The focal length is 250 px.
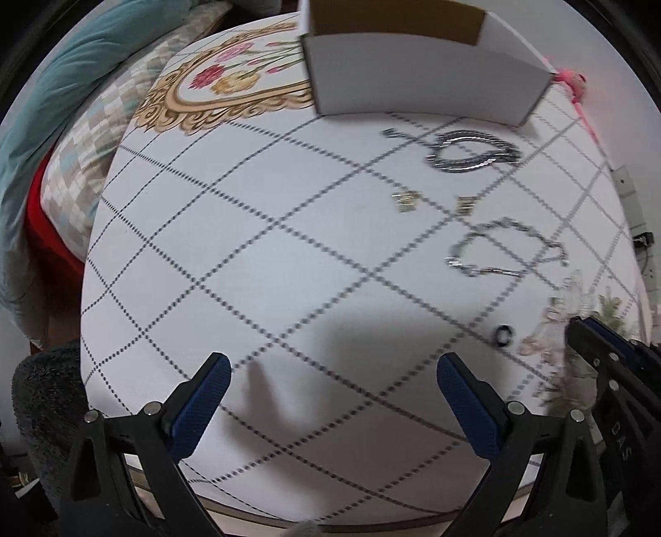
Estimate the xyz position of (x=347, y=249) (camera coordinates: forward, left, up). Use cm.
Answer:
(13.8, -0.8, 1.7)

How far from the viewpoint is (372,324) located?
13.1 cm

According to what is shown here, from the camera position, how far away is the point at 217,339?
13.6 centimetres

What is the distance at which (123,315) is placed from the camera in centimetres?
14.4

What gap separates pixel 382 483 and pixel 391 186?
17.9 centimetres

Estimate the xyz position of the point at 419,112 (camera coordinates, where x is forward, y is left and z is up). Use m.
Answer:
(0.149, -0.064, 0.124)

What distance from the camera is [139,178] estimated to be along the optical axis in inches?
6.50

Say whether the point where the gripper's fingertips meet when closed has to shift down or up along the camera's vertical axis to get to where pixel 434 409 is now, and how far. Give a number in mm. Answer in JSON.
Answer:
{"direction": "down", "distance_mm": 37}

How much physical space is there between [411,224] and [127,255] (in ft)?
0.685

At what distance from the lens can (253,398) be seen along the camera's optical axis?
129 millimetres

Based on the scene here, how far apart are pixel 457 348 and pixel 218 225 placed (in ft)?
0.526

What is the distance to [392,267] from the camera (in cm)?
13.4

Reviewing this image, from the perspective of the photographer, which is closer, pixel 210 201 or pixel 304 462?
pixel 304 462

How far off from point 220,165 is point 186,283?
0.281 feet

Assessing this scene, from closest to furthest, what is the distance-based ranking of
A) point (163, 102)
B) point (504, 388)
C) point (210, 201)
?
point (504, 388) → point (210, 201) → point (163, 102)

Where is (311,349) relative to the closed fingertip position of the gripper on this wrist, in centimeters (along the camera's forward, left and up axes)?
(0.0, 1.1, -0.2)

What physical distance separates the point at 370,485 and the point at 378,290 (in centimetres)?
11.9

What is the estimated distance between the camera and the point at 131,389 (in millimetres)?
134

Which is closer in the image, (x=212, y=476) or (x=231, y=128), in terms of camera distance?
(x=212, y=476)

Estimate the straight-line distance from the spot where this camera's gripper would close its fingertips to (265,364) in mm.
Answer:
38

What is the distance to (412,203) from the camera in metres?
0.139

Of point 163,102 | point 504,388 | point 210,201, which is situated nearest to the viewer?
point 504,388

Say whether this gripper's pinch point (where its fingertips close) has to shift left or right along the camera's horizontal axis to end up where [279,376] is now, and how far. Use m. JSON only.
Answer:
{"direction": "left", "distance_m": 0.029}

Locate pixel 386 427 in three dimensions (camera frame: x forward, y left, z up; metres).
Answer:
(0.121, -0.030, -0.080)

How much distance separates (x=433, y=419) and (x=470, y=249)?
9.9 centimetres

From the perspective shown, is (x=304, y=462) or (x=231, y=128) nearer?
(x=304, y=462)

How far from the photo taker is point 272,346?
0.133 meters
